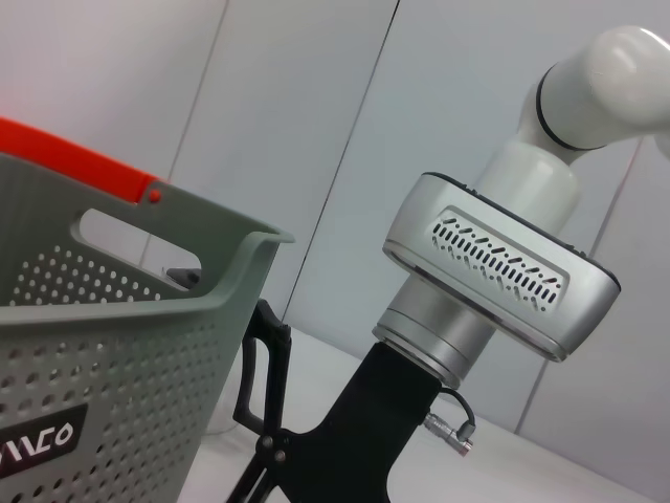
From the viewpoint of this photo, the bin wall at <106, 315> is 235 millimeters away.
The depth of pixel <275, 23> exceeds that of pixel <49, 79> by 234 millimeters.
The camera is separated from pixel <641, 420> by 828 millimeters.
For pixel <260, 84> versus pixel <473, 30>, the deeper object is pixel <473, 30>.
In camera coordinates, pixel <653, 438> has a depth of 821 millimeters.
